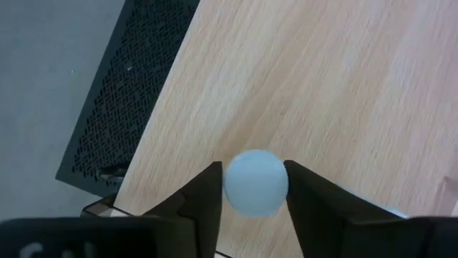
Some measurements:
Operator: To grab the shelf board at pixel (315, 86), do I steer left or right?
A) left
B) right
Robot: B
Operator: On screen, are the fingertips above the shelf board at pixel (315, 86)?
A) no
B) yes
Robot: A
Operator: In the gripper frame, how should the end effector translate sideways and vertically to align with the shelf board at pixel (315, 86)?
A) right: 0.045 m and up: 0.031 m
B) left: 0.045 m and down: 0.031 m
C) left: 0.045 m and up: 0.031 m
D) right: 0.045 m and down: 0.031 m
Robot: A
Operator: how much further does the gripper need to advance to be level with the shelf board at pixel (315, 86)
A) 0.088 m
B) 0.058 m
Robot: B
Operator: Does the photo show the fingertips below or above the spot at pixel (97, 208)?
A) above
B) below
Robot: A
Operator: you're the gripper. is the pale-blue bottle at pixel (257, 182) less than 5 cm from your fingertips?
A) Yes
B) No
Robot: A
